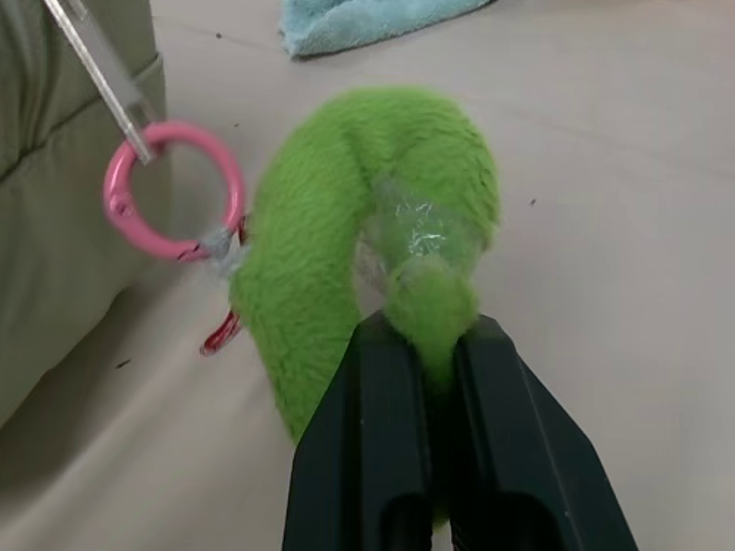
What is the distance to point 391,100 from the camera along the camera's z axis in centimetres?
10.8

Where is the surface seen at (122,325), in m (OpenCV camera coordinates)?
(-0.076, 0.015, 0.178)

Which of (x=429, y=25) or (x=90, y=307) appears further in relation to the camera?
(x=429, y=25)

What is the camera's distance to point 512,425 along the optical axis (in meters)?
0.07

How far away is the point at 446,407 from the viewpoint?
7.9cm

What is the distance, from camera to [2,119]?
0.10 metres

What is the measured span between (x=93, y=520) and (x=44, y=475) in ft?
0.06

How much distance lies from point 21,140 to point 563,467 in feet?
0.36

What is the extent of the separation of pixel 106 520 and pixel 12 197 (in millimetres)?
83

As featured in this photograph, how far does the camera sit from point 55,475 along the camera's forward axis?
5.83 inches

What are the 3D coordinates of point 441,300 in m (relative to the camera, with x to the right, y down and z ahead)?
(0.010, 0.003, 0.081)

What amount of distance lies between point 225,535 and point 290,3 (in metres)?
0.25

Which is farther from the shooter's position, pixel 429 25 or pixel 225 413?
pixel 429 25

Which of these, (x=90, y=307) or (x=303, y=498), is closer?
(x=303, y=498)

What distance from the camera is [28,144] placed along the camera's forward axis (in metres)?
0.11

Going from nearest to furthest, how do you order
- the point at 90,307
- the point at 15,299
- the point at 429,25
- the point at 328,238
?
the point at 328,238
the point at 15,299
the point at 90,307
the point at 429,25

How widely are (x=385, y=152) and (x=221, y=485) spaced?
9.9cm

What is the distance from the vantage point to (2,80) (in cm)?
10.0

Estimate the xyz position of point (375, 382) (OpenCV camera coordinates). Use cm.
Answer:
(0.1, 1.3, 7.2)

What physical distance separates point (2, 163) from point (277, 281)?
0.06m

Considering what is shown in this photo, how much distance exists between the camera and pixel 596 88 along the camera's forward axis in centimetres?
29.3

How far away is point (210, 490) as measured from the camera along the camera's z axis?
150 millimetres

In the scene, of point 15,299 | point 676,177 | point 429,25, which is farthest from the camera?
point 429,25
